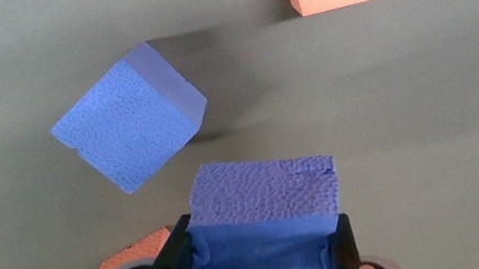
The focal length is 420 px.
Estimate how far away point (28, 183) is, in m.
0.301
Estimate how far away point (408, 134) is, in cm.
31.8
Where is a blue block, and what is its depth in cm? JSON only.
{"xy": [140, 113], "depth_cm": 23.5}
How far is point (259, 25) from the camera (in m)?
0.284
